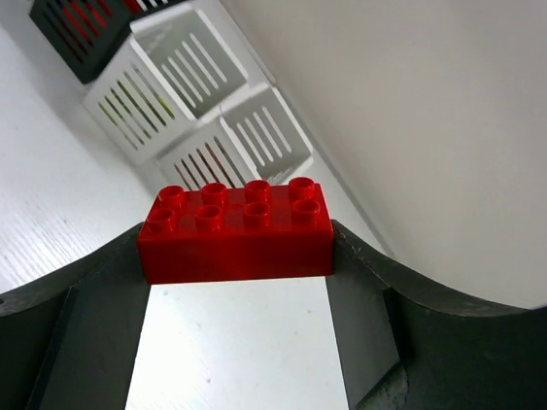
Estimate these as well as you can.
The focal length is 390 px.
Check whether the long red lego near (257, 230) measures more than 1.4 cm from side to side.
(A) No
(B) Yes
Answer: B
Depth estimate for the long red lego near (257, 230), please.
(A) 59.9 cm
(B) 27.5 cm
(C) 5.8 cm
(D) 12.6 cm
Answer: D
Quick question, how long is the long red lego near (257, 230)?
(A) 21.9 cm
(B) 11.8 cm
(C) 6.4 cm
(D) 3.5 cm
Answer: C
